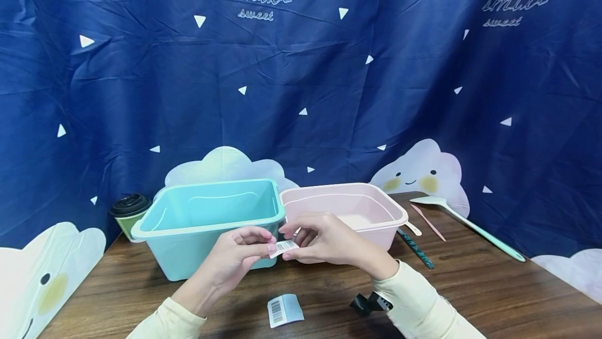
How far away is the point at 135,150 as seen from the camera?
1.948 feet

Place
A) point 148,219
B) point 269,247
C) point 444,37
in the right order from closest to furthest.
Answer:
1. point 269,247
2. point 148,219
3. point 444,37

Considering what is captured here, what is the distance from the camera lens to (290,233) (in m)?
0.388

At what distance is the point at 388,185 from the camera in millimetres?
810

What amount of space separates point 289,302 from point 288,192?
0.898 feet

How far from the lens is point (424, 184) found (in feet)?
2.699

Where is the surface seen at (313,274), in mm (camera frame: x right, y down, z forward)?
(40, 259, 497)

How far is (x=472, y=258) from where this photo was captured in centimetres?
53.4

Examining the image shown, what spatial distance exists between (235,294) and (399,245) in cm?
41.6

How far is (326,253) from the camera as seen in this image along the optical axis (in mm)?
322

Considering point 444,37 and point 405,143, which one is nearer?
point 444,37

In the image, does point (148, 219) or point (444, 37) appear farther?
point (444, 37)

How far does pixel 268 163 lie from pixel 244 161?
3.01 inches

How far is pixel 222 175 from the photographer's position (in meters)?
0.646

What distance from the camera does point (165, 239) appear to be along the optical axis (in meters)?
0.426

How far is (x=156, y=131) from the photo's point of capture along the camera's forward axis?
0.586m

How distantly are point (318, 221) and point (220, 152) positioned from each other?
407 millimetres

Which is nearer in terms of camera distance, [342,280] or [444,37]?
[342,280]

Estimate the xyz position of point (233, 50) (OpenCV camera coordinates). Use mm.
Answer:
(-144, -304, 520)

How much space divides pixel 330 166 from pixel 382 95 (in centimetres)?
26.9

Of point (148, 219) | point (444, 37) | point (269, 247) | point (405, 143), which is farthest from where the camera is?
point (405, 143)

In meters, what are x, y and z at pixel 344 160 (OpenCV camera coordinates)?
(0.154, -0.029, 0.705)

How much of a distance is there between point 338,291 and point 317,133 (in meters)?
0.446
